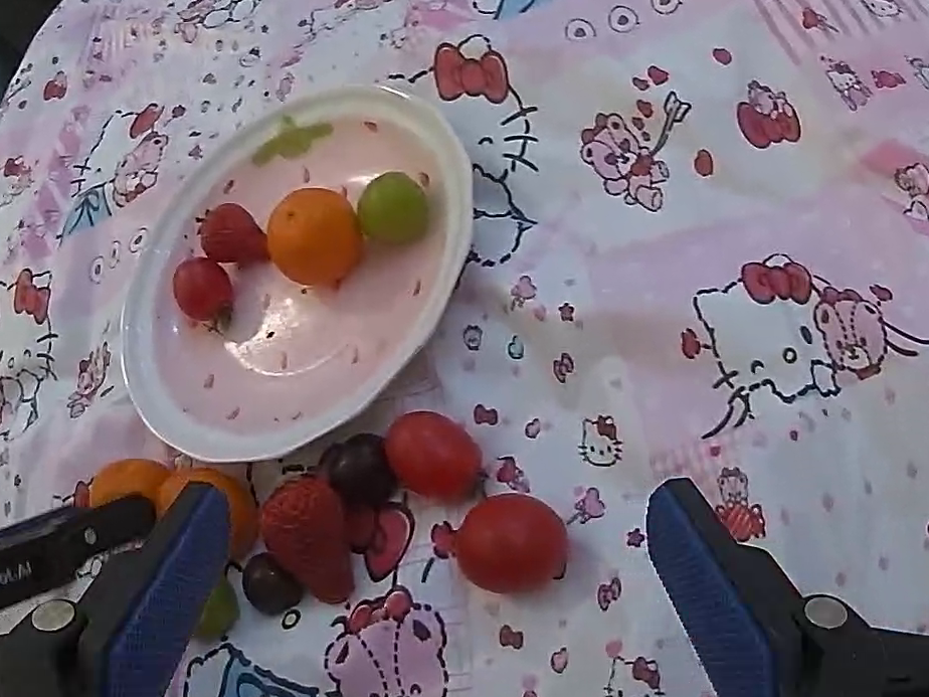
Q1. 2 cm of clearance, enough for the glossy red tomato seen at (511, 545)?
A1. no

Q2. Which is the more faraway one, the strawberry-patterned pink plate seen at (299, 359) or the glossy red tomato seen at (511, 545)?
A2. strawberry-patterned pink plate

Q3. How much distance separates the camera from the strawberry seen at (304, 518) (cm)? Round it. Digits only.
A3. 21

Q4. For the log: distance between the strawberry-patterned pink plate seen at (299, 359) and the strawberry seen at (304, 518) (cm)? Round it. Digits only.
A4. 9

